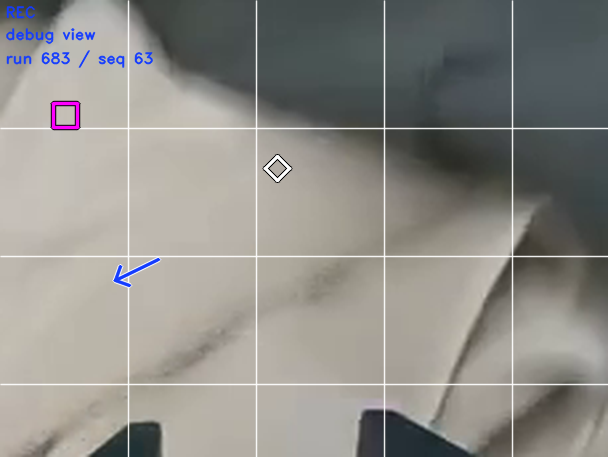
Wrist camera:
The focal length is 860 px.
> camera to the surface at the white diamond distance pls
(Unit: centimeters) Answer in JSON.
{"value_cm": 19.0}
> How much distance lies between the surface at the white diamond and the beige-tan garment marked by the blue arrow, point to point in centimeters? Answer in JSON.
{"value_cm": 4.3}
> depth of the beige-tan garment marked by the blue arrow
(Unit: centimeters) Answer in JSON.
{"value_cm": 18.9}
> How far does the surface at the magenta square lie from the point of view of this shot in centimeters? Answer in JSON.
{"value_cm": 18.9}
